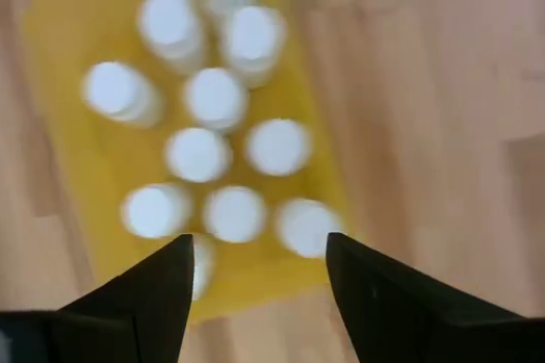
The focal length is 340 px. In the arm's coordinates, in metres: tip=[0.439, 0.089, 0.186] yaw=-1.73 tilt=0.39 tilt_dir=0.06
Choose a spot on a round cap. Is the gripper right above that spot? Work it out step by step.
Round cap: at (234, 213)
Going straight down, the gripper lands at: (265, 218)
Error right in the image: about -0.020 m
Error up in the image: about 0.007 m
Image right, in the arm's axes = (cos(yaw), sin(yaw)) = (cos(-1.73), sin(-1.73)) = (-0.159, -0.987)
Image up, in the arm's axes = (-sin(yaw), cos(yaw)) = (0.987, -0.159)
Move = error right * image right + error up * image up = -0.020 * (-0.159, -0.987) + 0.007 * (0.987, -0.159) = (0.010, 0.019) m
New position = tip + move = (0.439, 0.089) + (0.010, 0.019) = (0.449, 0.108) m
Length of the move = sqrt(0.010^2 + 0.019^2) = 0.021 m
Lined up (within 0.02 m)? 0.021 >= 0.02, so no
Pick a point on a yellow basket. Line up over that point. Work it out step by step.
Yellow basket: at (81, 32)
Going straight down, the gripper lands at: (265, 218)
Error right in the image: about -0.164 m
Error up in the image: about 0.168 m
Image right, in the arm's axes = (cos(yaw), sin(yaw)) = (cos(-1.73), sin(-1.73)) = (-0.159, -0.987)
Image up, in the arm's axes = (-sin(yaw), cos(yaw)) = (0.987, -0.159)
Move = error right * image right + error up * image up = -0.164 * (-0.159, -0.987) + 0.168 * (0.987, -0.159) = (0.192, 0.135) m
New position = tip + move = (0.439, 0.089) + (0.192, 0.135) = (0.631, 0.224) m
Length of the move = sqrt(0.192^2 + 0.135^2) = 0.235 m
Already lined up (within 0.02 m)? 0.235 >= 0.02, so no
